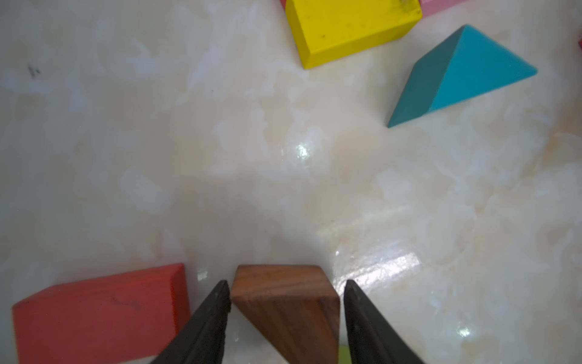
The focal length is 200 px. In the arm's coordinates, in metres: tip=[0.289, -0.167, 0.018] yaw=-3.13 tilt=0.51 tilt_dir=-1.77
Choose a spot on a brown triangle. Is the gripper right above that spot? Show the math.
Brown triangle: at (283, 303)
Spot straight below the gripper: (288, 292)
Error right in the image ≈ -0.004 m
Error up in the image ≈ 0.004 m
Image right, in the arm's axes = (cos(yaw), sin(yaw)) = (cos(-3.13), sin(-3.13)) = (-1.000, -0.012)
Image up, in the arm's axes = (-sin(yaw), cos(yaw)) = (0.012, -1.000)
Move = error right × image right + error up × image up = -0.004 × (-1.000, -0.012) + 0.004 × (0.012, -1.000) = (0.004, -0.004) m
New position = tip + move = (0.289, -0.167) + (0.004, -0.004) = (0.293, -0.171) m
Distance to move = √(0.004² + (-0.004)²) = 0.006 m
Lined up (within 0.02 m)? 0.006 < 0.02, so yes
